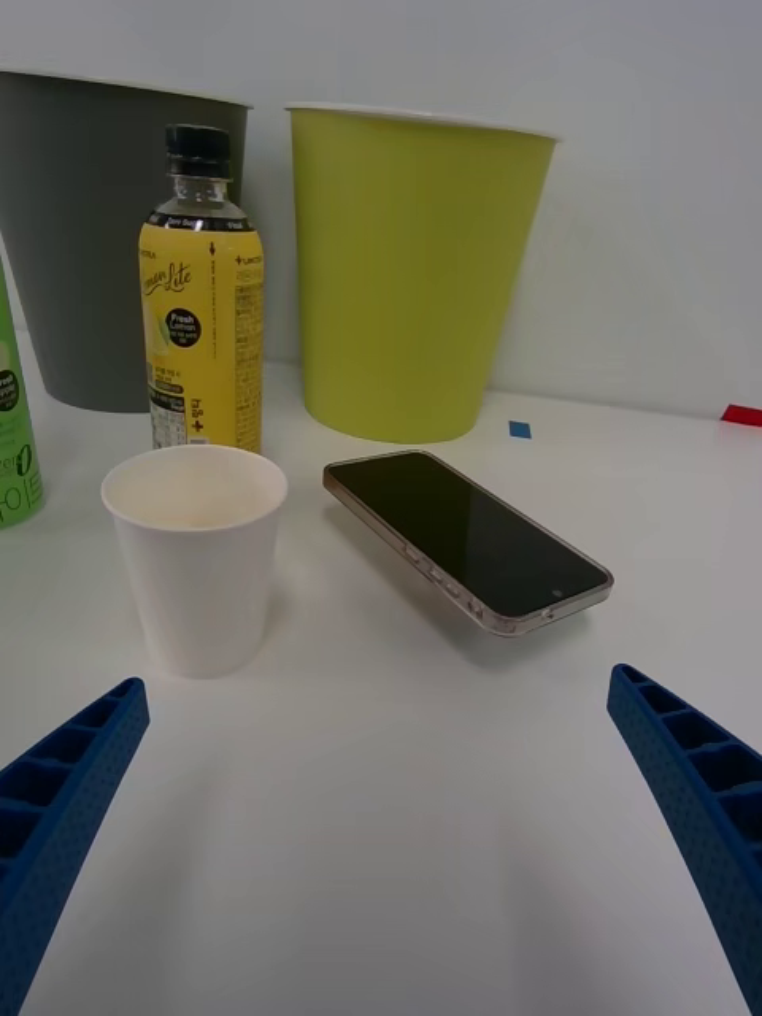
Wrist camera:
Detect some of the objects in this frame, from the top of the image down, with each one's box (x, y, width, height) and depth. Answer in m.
dark gray bucket: [0, 71, 248, 342]; 0.401 m
yellow-green bucket: [291, 105, 265, 338]; 0.420 m
yellow bottle: [140, 124, 124, 327]; 0.301 m
white paper cup: [102, 444, 185, 234]; 0.285 m
smartphone: [324, 451, 289, 186]; 0.294 m

